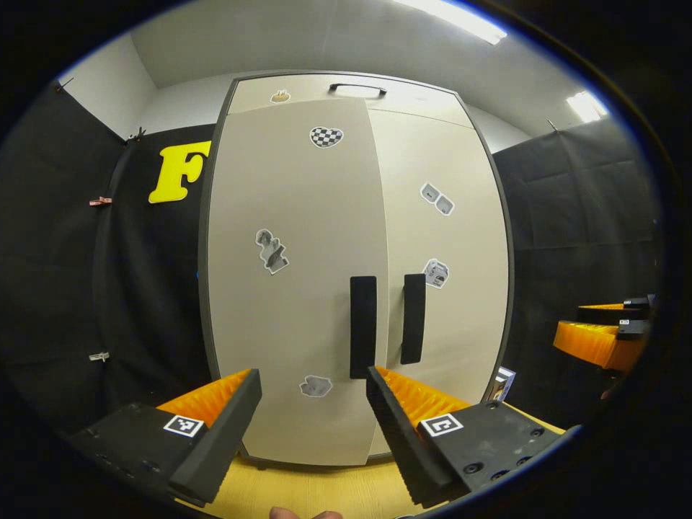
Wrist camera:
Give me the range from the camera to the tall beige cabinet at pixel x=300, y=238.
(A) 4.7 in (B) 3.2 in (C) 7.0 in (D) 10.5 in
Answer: D
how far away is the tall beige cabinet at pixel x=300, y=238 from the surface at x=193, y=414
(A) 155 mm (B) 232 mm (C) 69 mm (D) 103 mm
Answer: B
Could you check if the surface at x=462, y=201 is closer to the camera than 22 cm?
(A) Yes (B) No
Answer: B
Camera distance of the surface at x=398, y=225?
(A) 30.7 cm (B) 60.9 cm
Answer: A
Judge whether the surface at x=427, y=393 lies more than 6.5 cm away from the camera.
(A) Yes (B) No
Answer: A
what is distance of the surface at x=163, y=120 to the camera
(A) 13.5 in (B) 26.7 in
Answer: B
